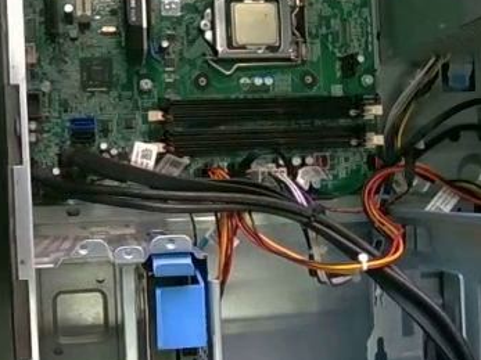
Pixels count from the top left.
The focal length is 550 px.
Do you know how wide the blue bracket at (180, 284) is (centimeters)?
Looks like 2 cm.
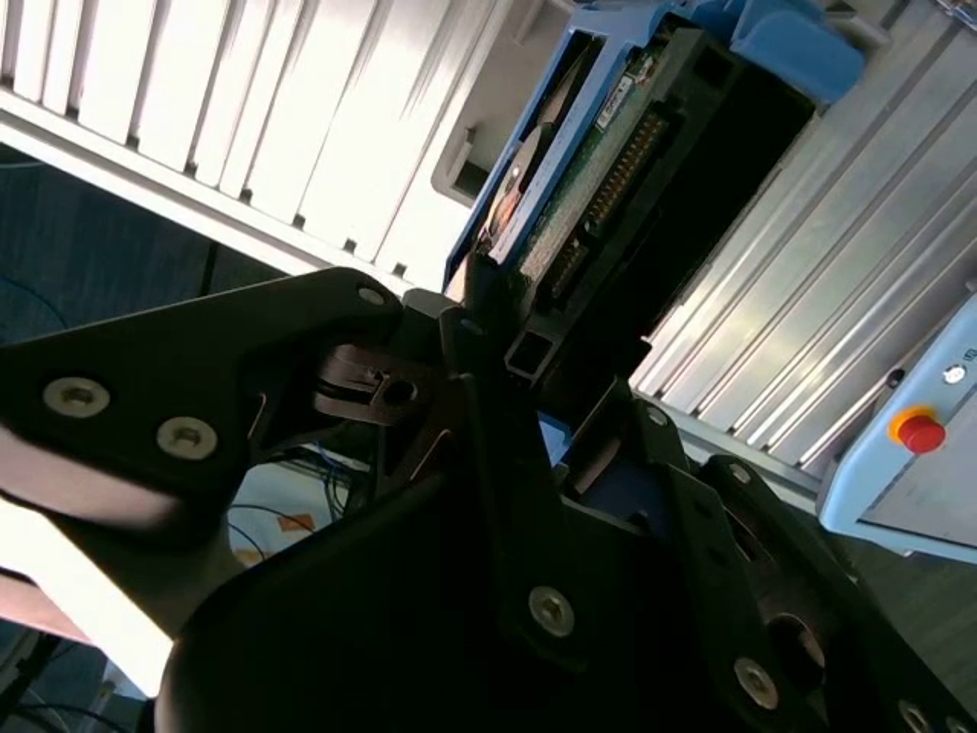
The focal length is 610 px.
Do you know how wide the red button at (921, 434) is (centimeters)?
Looks like 3 cm.
